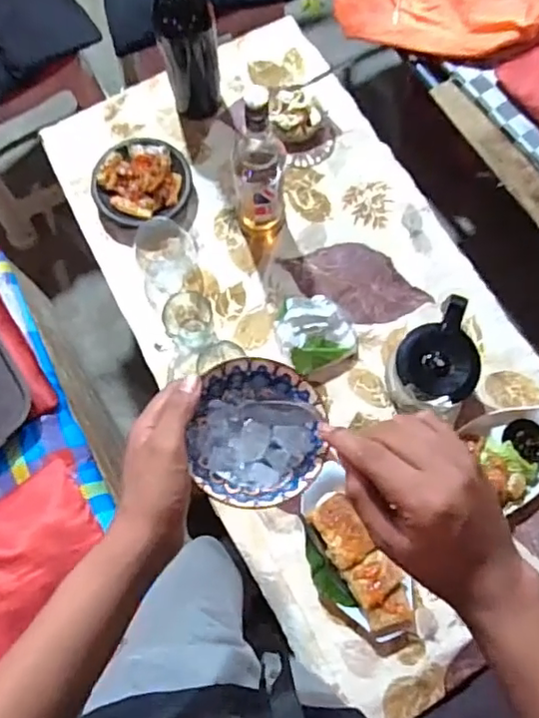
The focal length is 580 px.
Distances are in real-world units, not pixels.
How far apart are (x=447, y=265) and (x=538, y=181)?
311 mm

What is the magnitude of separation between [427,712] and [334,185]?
31.15 inches

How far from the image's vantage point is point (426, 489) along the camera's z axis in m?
0.324

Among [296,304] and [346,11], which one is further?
[346,11]

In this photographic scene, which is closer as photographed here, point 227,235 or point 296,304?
point 296,304

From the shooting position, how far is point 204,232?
0.935 meters

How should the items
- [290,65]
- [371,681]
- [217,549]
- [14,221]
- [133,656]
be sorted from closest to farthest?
[133,656]
[371,681]
[217,549]
[290,65]
[14,221]

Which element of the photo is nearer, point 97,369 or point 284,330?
point 284,330

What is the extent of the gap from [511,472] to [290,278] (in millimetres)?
430

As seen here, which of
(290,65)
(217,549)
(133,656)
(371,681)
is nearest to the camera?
(133,656)

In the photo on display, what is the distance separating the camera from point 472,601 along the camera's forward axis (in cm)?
34.0

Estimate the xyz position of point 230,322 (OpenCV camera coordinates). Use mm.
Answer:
(-62, -57, 905)

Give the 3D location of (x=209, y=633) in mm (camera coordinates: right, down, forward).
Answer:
(-68, 308, 651)

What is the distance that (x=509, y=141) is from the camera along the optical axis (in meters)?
1.091

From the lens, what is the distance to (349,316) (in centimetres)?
90.2

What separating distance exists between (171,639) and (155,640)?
0.057 ft

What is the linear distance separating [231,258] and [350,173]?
9.51 inches

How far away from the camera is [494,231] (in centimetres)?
157.6

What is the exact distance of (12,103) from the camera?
1.121 metres

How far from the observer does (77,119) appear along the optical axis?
37.63 inches

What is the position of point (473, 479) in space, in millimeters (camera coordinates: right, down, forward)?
(116, 69, 334)

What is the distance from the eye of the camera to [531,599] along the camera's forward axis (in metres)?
0.348

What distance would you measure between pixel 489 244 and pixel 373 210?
30.76 inches
